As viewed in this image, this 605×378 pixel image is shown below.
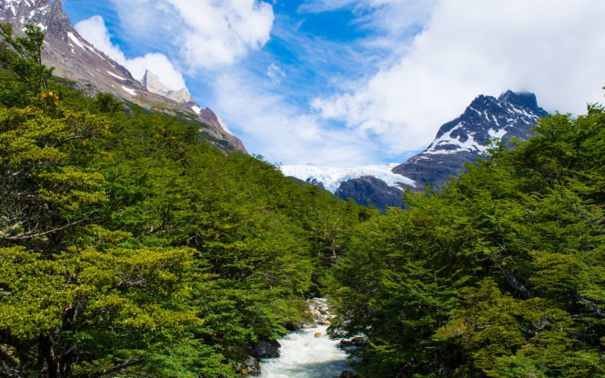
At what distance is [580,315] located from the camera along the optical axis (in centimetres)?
1157

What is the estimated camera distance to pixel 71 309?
9629 millimetres

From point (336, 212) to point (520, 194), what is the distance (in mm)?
37571

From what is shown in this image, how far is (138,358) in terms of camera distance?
36.1 feet

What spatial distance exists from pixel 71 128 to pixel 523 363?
20.4m

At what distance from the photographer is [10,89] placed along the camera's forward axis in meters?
19.5

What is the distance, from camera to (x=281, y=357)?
80.7ft

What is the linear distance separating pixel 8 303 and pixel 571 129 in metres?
29.7

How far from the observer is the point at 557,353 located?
9466 millimetres

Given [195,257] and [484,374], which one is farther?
[195,257]

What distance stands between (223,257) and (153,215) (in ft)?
24.1

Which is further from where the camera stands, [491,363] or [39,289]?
[491,363]

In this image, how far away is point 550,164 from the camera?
20.5 metres

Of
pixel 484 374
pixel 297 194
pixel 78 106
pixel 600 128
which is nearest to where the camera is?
pixel 484 374

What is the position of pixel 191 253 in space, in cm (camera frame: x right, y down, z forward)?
(-397, 230, 1051)

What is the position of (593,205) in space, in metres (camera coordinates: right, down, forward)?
(13.82, 0.85, 15.89)

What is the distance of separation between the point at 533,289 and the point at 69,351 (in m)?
18.0

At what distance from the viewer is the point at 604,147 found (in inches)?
780

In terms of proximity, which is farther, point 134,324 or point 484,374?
point 484,374

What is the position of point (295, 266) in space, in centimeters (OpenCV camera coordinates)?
(-80, 747, 2925)

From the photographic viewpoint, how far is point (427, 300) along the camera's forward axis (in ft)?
43.6

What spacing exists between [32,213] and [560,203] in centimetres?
2442

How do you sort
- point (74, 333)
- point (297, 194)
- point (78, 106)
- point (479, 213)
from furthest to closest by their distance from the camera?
point (297, 194) > point (78, 106) > point (479, 213) > point (74, 333)
